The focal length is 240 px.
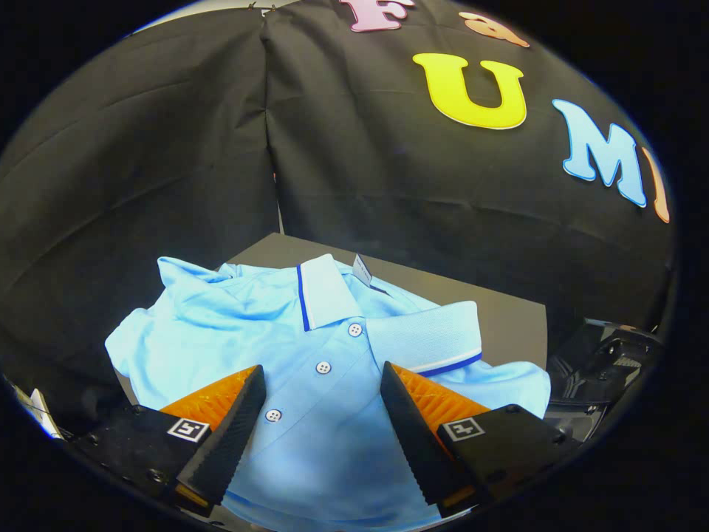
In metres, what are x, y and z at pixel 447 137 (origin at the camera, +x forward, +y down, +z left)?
(0.549, -0.412, -0.269)

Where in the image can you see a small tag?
[360,269]

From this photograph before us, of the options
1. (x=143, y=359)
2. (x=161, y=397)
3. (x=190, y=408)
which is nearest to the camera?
(x=190, y=408)

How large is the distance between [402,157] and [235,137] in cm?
47.6

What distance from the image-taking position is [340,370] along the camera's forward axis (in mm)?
135

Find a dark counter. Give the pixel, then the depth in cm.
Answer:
(507, 318), 18.8 cm

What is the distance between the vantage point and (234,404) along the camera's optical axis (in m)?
0.084

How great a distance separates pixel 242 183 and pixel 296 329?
1.966 feet

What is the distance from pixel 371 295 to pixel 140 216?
61.5cm

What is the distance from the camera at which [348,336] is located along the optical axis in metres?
0.156

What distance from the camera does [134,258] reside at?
435 mm

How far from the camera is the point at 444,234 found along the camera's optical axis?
71.8 cm

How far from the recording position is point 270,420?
0.100m

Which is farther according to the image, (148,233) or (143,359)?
(148,233)

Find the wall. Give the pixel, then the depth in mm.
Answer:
[160, 163], 403 mm

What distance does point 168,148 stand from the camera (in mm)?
400

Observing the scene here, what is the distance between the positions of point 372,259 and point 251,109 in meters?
0.639

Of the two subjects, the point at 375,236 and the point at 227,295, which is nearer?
the point at 227,295

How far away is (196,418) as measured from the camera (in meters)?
0.065

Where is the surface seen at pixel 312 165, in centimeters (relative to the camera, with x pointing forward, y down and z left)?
(65.5, -34.3, 11.6)
